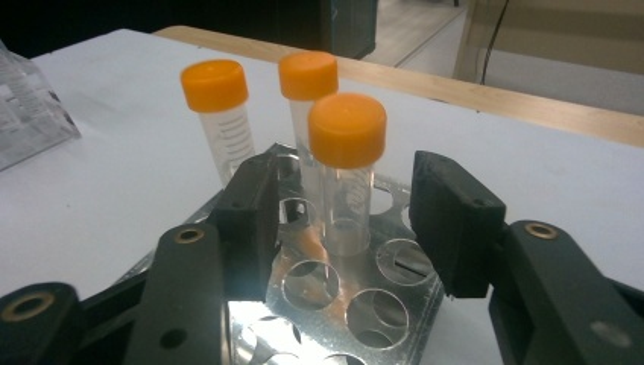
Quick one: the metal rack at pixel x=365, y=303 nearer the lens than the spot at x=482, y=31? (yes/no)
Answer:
yes
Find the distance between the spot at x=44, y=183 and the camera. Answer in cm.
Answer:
Somewhere near 27.4 cm.
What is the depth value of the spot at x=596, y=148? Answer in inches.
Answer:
It's 10.8 in away.
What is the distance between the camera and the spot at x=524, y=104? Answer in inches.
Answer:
Looks like 14.5 in.
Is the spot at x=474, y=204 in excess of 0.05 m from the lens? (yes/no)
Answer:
yes
